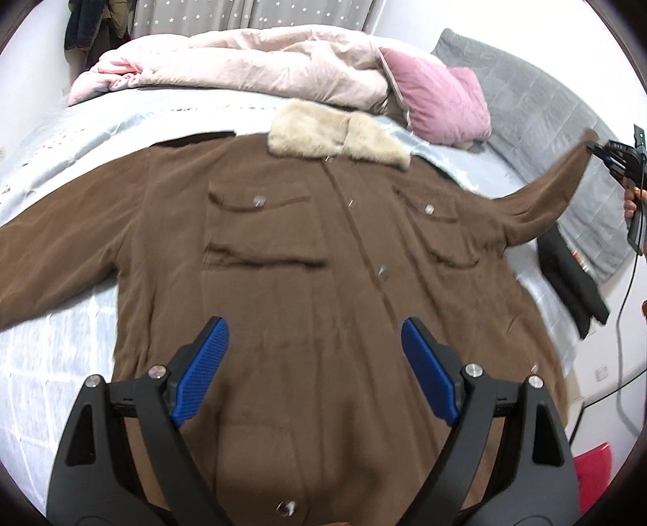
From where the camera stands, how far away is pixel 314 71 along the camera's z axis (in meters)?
0.598

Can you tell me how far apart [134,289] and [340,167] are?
0.337 m

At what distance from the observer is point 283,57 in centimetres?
59.8

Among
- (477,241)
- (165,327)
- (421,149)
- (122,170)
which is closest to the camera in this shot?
(165,327)

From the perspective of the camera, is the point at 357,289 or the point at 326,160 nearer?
the point at 357,289

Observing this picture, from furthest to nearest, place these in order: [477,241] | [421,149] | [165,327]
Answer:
[421,149]
[477,241]
[165,327]

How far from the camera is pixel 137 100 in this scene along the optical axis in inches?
17.93

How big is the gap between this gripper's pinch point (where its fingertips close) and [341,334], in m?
0.091

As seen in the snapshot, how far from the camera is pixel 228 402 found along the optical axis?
0.504ft

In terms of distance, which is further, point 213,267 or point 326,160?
point 326,160

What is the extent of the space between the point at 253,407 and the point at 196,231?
0.181 metres

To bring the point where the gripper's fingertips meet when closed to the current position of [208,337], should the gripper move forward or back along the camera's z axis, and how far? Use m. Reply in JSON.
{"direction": "back", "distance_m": 0.039}

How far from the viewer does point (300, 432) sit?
0.153 m

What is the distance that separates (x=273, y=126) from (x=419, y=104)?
0.575 meters

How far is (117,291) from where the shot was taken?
0.180 m

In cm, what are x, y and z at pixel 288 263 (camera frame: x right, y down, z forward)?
(-2.6, 0.5, 24.4)

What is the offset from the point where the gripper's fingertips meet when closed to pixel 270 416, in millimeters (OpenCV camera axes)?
(-33, 83, 25)

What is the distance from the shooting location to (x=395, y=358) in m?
0.209

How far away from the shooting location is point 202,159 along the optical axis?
303 millimetres

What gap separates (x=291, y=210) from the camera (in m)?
0.294

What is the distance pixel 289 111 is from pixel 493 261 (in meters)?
0.457

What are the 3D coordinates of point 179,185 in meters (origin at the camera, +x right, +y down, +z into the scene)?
(-0.168, -0.091, 0.267)

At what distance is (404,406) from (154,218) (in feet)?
1.029

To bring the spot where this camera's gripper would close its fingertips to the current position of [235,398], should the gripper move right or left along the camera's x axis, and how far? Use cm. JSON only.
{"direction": "left", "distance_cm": 5.9}

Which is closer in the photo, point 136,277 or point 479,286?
point 136,277

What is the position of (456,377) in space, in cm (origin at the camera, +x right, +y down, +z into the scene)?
(4.7, 4.0, 6.7)

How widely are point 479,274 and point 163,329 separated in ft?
1.307
